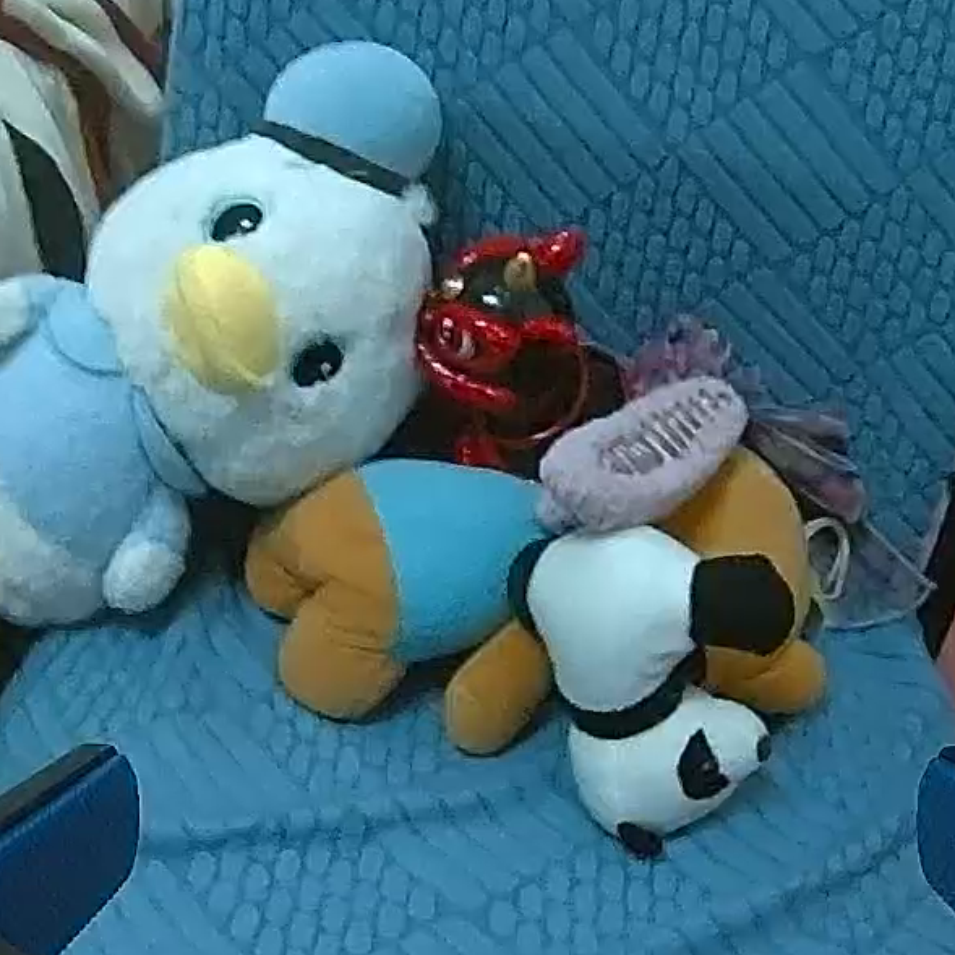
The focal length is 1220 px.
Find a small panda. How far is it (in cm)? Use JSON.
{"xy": [663, 719], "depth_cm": 41.6}
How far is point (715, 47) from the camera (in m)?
0.482
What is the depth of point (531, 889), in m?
0.408
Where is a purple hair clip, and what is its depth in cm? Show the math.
Location: (638, 446)
Opposite edges: (617, 412), (670, 514)
Size in the image = √((670 − 617)² + (514 − 412)²) = 115 px
Actual size ≈ 4.2 cm
Depth = focal length × actual size / size in the image = 1220 × 4.2 / 115 = 44.6 cm
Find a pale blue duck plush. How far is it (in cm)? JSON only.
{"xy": [203, 346], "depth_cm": 41.2}
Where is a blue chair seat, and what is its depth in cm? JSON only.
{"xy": [542, 899], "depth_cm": 40.5}
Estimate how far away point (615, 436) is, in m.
0.437
